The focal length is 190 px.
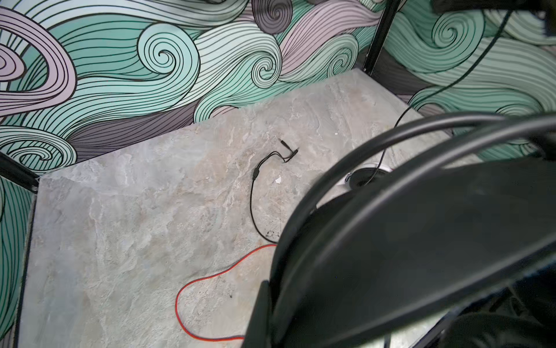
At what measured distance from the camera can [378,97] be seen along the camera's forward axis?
2.370 ft

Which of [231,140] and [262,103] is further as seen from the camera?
[262,103]

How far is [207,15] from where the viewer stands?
0.484 meters

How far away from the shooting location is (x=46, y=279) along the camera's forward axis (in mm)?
392

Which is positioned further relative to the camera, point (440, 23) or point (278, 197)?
point (440, 23)

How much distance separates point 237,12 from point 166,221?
0.528 metres

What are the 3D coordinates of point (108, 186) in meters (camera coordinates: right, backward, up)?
(-0.431, -0.508, -0.018)

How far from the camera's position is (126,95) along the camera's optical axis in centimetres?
51.8

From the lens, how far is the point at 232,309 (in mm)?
370

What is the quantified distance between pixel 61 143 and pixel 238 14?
56.9 centimetres

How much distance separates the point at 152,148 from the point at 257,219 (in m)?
0.385

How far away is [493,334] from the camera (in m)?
0.129

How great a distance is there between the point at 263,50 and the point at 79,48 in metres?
0.444

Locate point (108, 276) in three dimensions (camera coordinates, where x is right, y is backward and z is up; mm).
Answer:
(-337, -397, -185)

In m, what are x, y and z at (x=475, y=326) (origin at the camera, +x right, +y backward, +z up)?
(0.141, -0.136, -0.096)

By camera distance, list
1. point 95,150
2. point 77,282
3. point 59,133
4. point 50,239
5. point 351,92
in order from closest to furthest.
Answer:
1. point 77,282
2. point 50,239
3. point 59,133
4. point 95,150
5. point 351,92

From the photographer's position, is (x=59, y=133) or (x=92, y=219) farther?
(x=59, y=133)

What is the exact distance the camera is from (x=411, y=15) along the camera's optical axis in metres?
0.662

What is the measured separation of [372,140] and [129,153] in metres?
0.675

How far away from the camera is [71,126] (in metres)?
0.504

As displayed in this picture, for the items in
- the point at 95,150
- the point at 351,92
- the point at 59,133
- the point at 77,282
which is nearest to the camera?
the point at 77,282

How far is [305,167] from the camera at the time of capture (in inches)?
21.55

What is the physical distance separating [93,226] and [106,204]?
5.3cm
